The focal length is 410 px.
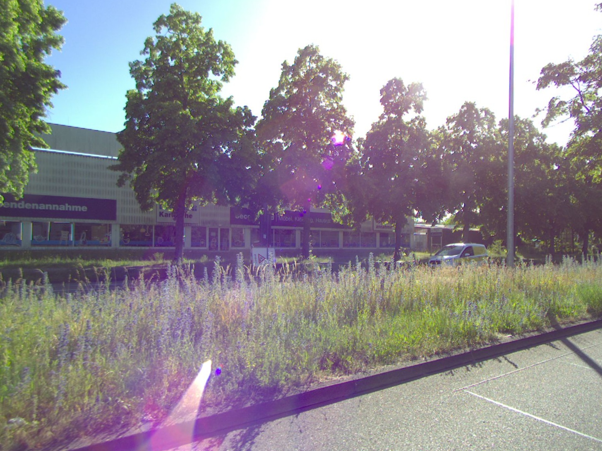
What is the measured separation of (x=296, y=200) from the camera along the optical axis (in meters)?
30.5

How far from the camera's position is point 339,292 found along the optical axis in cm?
672

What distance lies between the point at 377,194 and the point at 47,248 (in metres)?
23.7

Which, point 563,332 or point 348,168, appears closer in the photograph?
point 563,332

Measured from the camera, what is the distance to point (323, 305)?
20.2 feet

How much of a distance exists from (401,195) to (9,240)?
28026mm

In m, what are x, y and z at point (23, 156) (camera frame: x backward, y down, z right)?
(-20.83, -3.48, -14.43)

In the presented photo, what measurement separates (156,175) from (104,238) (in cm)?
1028

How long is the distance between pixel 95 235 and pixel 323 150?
59.9 feet

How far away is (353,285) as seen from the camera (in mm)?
6861

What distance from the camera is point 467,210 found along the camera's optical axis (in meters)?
40.9

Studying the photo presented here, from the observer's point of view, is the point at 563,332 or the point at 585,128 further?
the point at 585,128

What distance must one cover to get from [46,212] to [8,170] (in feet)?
21.6

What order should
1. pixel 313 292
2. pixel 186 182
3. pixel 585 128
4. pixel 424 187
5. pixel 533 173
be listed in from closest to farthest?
1. pixel 313 292
2. pixel 585 128
3. pixel 186 182
4. pixel 424 187
5. pixel 533 173

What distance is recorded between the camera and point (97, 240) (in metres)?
29.7

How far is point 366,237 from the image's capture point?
1833 inches

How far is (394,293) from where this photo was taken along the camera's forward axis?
7.00 m

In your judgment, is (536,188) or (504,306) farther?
(536,188)

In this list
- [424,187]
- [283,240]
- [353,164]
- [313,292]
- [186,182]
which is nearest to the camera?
[313,292]

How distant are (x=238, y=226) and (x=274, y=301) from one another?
34.3m

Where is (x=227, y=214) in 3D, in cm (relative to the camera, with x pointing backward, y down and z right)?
(-3605, -94, -655)

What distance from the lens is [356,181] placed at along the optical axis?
90.1ft

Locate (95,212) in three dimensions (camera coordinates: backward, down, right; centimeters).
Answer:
(-2961, -95, -1514)
